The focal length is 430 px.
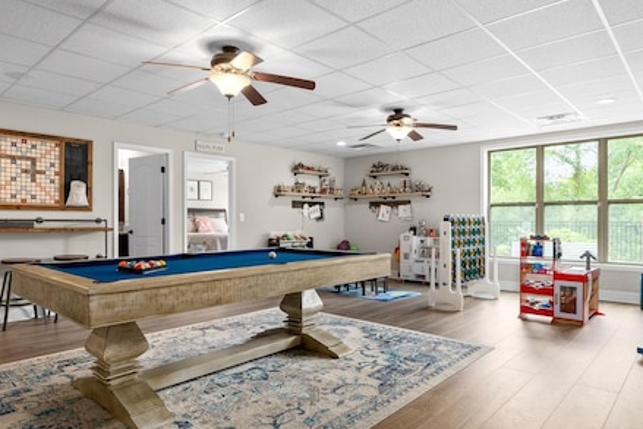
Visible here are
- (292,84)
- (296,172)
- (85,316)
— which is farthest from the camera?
(296,172)

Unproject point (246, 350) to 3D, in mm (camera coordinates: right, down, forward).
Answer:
(-592, 1076, 3291)

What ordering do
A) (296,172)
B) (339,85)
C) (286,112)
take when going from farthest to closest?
(296,172) → (286,112) → (339,85)

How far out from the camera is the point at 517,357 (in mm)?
3595

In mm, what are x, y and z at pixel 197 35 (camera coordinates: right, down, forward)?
(-934, -1329, 3186)

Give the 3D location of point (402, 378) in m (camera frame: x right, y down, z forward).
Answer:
(0.58, 1.20, 3.09)

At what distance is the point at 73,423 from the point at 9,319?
10.7 feet

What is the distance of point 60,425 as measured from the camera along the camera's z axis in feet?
7.58

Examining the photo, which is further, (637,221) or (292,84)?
(637,221)

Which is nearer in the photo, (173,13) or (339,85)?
(173,13)

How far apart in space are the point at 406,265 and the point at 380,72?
441cm

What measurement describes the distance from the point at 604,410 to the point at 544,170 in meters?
5.14

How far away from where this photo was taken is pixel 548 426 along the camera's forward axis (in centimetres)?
241

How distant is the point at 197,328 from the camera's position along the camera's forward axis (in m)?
4.39

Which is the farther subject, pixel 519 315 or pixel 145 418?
pixel 519 315

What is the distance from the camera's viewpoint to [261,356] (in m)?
3.43

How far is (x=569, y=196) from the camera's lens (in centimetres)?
682

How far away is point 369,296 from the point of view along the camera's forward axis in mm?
6340

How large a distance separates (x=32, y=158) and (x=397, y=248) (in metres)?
6.14

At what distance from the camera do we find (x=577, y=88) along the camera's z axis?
4651mm

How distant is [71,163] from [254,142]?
2990 millimetres

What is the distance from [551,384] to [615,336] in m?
1.84

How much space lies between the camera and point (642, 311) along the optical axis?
17.9ft
